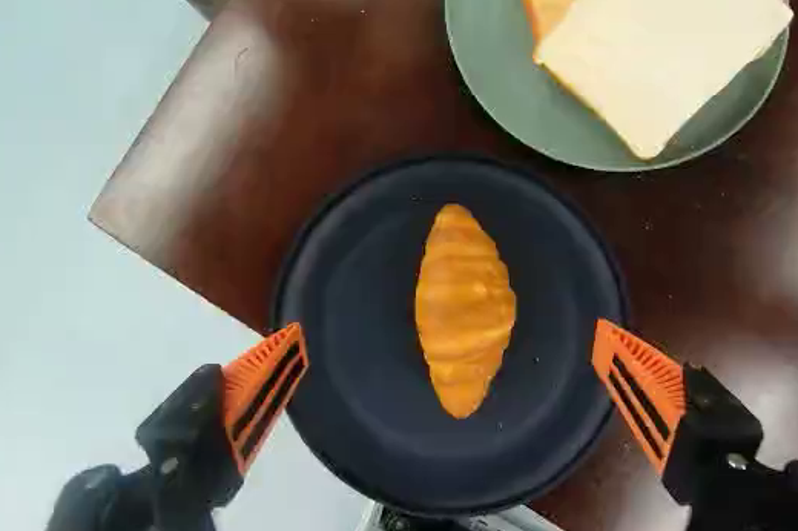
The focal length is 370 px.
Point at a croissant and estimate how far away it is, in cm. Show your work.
Pixel: (462, 296)
Edges: (464, 209), (464, 416)
Span in pixels = 416 - 209 = 207 px
Real span ≈ 13.9 cm
Depth = focal length × real span / span in pixels = 370 × 13.9 / 207 = 24.8 cm
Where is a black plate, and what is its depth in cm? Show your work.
Pixel: (364, 410)
Edges: (416, 512), (472, 160)
Span in pixels = √((472 - 416)² + (512 - 160)²) = 356 px
Real span ≈ 25.1 cm
Depth = focal length × real span / span in pixels = 370 × 25.1 / 356 = 26.1 cm
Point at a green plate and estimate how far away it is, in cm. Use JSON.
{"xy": [524, 100], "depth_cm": 27.4}
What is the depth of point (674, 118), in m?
0.242
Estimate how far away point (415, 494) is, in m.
0.256
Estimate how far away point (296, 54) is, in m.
0.289
